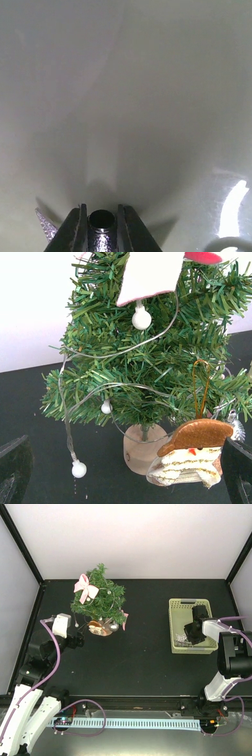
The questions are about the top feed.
What's the range from the camera to the point at (x=210, y=45)?
[A] 14.4 centimeters
[B] 3.5 centimeters
[C] 1.7 centimeters
[D] 7.1 centimeters
Answer:
D
What's the range from the camera to the basket floor seen at (x=84, y=74)?
[A] 4.8 centimeters
[B] 8.1 centimeters
[C] 22.4 centimeters
[D] 13.5 centimeters
Answer:
B
What's the range from the camera to the point at (x=142, y=244)?
[A] 14.2 centimeters
[B] 6.5 centimeters
Answer:
B
What's the range from the camera to the point at (x=64, y=10)?
[A] 10.6 centimeters
[B] 14.9 centimeters
[C] 7.5 centimeters
[D] 5.4 centimeters
Answer:
C
What's the range from the camera to the point at (x=154, y=119)?
[A] 16.5 centimeters
[B] 3.9 centimeters
[C] 8.1 centimeters
[D] 1.9 centimeters
Answer:
C
